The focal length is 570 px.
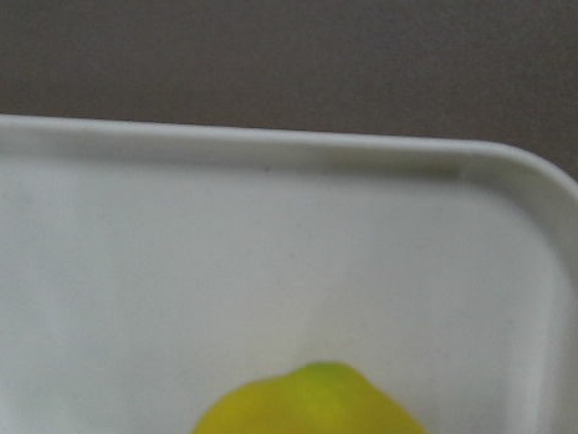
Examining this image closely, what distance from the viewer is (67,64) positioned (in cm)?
15.0

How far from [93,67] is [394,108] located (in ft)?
0.260

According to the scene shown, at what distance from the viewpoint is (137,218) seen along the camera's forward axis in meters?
0.153

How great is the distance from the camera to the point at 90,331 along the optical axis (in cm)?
15.8

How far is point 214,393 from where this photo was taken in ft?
0.519

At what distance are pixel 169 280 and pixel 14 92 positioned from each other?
2.61 inches

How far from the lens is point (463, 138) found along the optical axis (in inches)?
5.70

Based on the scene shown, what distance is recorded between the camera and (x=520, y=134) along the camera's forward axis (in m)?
0.144

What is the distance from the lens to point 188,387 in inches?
6.24

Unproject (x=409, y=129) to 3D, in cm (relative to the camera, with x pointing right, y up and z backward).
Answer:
(3.0, 2.2, -14.5)

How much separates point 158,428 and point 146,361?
2.0 cm

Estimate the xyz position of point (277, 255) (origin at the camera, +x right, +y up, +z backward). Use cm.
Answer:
(-0.3, -1.0, -15.1)

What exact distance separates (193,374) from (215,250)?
36 mm

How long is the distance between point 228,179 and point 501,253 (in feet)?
0.234

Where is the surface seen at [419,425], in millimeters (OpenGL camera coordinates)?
(34, -54, -152)

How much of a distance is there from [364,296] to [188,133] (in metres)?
0.061

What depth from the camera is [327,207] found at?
0.149 meters

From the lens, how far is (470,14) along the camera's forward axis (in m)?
0.141
